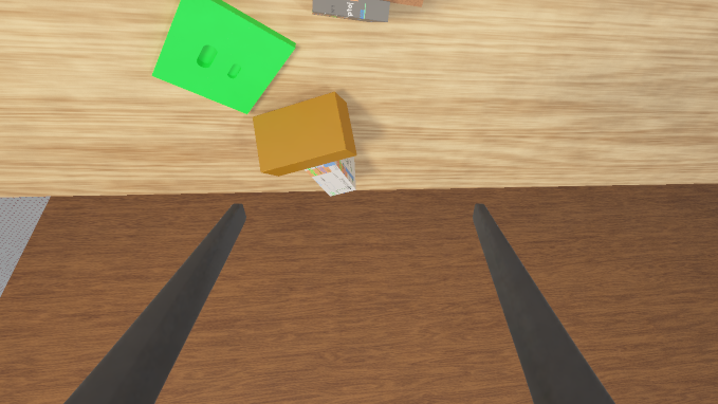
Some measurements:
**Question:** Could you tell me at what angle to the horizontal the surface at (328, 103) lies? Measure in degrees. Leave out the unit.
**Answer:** 67

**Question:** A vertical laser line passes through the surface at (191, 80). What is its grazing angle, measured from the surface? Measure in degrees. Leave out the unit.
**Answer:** 90

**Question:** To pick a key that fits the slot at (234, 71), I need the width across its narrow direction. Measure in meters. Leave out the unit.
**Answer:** 0.01

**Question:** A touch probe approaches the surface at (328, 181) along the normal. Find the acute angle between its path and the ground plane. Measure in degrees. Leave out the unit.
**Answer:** 90

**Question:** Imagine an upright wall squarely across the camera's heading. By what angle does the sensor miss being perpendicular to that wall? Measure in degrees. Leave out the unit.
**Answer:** 62

